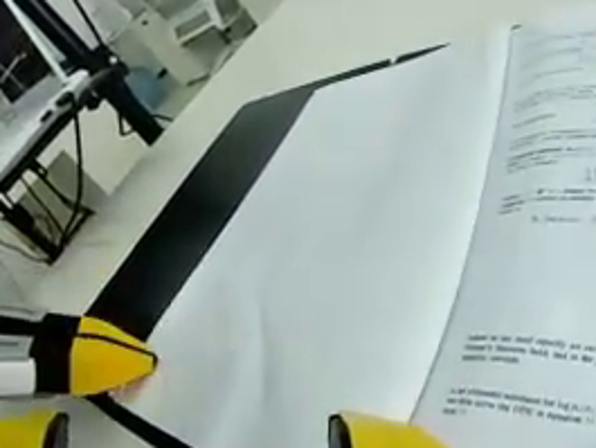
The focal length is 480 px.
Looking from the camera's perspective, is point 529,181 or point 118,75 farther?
point 118,75

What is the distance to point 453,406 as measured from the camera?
0.468 ft

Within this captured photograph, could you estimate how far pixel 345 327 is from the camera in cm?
19.6

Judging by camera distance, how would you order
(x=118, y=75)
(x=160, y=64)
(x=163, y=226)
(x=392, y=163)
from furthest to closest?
1. (x=160, y=64)
2. (x=118, y=75)
3. (x=163, y=226)
4. (x=392, y=163)

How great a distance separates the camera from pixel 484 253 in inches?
7.09

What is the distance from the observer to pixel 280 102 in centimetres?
43.2

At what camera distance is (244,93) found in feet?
1.690

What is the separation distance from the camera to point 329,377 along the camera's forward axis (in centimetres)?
18.1

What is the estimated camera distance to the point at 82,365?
0.220m

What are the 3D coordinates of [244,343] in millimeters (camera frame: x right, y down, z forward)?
(-25, 58, 226)

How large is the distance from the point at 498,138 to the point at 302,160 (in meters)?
0.144

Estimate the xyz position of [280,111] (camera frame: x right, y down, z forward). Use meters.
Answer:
(-0.014, -0.099, 0.416)

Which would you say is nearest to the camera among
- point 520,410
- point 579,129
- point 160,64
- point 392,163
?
point 520,410

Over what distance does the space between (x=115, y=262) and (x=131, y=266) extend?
0.115ft

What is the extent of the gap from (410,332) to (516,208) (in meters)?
0.068

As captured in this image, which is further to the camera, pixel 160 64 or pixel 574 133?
pixel 160 64

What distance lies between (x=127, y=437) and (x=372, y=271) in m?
0.153

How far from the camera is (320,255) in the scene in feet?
0.793

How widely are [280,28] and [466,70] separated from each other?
0.417 metres

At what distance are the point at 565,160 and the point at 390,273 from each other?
3.69 inches

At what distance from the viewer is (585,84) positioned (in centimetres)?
20.4

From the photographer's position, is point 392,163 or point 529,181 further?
point 392,163

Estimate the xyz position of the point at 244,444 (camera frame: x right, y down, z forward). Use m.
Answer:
(-0.018, 0.090, 0.178)
